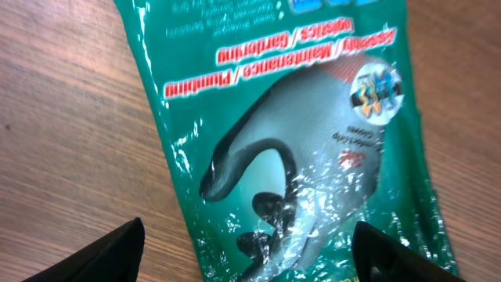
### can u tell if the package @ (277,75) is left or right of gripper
Right

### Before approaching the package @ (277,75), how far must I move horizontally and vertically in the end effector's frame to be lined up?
Right: 1.4 cm and up: 4.9 cm

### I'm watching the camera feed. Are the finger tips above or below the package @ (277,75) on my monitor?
Below

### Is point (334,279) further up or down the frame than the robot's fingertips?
Down

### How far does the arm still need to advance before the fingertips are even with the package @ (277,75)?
Approx. 5.1 cm

